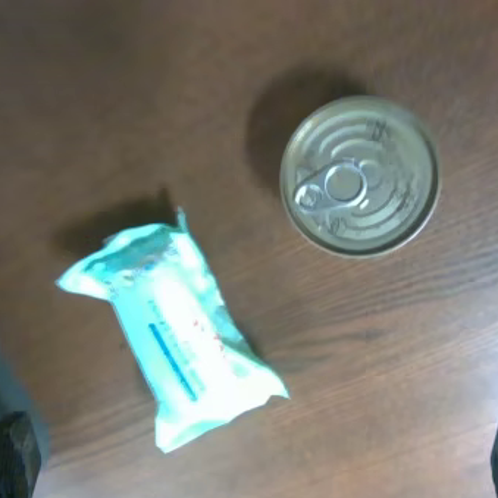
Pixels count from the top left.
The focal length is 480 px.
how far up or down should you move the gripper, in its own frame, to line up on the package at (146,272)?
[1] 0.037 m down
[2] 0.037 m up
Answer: 1
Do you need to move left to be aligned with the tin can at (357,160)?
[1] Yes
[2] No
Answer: 2
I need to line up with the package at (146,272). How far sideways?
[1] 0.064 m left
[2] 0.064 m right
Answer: 1
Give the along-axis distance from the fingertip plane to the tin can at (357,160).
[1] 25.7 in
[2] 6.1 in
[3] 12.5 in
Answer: 2
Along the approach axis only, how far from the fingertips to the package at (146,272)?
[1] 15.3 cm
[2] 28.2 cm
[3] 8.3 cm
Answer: 1
